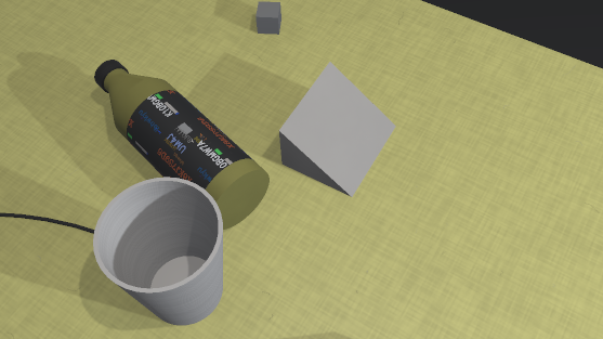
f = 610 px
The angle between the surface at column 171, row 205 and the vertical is 8°.
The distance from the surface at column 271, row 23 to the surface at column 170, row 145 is 8 inches.
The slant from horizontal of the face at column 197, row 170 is 29°.
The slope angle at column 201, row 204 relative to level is 82°.
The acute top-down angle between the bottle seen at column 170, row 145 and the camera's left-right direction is 47°.
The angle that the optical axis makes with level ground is 57°.
